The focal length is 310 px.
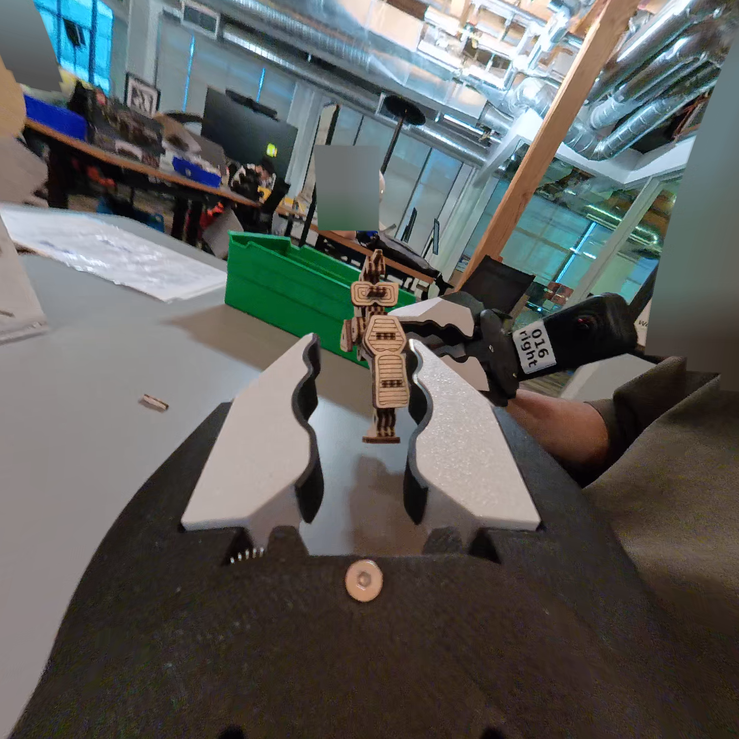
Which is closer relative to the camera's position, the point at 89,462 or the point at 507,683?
the point at 507,683

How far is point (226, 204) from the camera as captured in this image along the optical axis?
2875 millimetres

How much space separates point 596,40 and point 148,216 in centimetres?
340.9

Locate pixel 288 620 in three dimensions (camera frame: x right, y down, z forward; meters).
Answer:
(-0.012, 0.037, 0.046)

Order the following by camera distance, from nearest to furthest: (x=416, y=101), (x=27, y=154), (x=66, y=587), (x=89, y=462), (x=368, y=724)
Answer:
(x=368, y=724)
(x=66, y=587)
(x=89, y=462)
(x=27, y=154)
(x=416, y=101)

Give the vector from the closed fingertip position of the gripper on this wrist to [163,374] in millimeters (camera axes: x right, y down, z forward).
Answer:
(-184, 19, 123)

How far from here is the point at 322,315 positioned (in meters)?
0.445

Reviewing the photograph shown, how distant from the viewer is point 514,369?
263 millimetres

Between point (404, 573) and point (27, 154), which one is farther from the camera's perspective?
point (27, 154)

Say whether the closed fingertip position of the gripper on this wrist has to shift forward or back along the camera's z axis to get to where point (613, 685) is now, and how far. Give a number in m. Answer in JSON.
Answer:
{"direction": "back", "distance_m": 0.112}

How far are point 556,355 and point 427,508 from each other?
21.7 cm

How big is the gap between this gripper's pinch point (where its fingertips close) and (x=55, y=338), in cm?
28.6

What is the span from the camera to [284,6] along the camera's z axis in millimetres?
3948

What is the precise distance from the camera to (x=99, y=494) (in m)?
0.170

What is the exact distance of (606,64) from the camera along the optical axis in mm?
2195

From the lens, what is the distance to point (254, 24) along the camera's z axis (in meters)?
4.302

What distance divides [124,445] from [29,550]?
2.78 inches

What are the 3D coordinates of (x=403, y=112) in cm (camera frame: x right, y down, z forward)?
(29.4, -224.7, 270.8)

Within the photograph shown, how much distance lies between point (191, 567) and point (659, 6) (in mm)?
3768

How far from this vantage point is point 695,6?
5.057ft

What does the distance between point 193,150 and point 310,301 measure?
2.865 meters

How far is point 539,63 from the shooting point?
3.119 m

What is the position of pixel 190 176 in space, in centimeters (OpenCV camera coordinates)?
(-140.2, -151.7, 243.2)

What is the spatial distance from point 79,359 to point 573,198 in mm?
6339

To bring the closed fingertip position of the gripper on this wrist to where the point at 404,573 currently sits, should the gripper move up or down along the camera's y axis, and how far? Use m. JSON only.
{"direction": "down", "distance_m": 0.048}

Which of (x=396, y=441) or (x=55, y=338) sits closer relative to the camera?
(x=396, y=441)

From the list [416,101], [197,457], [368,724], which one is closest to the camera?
[368,724]
